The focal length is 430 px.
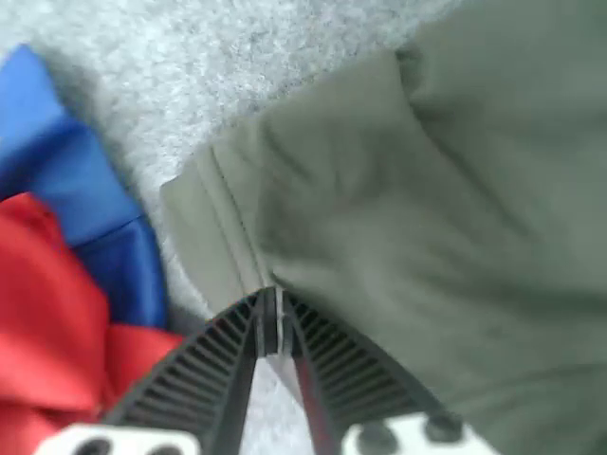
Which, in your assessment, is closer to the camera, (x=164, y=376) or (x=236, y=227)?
(x=164, y=376)

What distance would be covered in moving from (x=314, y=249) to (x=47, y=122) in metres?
0.111

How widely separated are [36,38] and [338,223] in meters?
0.148

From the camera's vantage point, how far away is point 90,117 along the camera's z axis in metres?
0.180

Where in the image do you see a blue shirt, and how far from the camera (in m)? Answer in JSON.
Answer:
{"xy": [65, 181], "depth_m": 0.176}

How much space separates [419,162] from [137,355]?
12.8 centimetres

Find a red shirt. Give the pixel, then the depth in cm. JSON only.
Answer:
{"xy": [46, 359], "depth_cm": 12.0}

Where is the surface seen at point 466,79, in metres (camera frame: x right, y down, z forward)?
(0.057, -0.052, 0.149)

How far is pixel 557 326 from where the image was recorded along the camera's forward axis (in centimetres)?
15.0

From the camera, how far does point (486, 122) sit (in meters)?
0.150

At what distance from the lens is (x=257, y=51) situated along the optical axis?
0.170 metres

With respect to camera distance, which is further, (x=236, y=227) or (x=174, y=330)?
(x=174, y=330)

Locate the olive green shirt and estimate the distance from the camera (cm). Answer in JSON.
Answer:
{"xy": [427, 217], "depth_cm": 15.6}

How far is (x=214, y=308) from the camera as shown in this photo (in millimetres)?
176

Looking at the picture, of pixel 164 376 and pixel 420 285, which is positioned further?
pixel 420 285

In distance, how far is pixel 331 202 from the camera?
0.524 feet

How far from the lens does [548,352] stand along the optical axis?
0.492 ft

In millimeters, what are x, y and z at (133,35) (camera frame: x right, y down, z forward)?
(-68, -78, 174)

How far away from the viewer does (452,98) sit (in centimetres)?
14.9

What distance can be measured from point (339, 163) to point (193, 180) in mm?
58
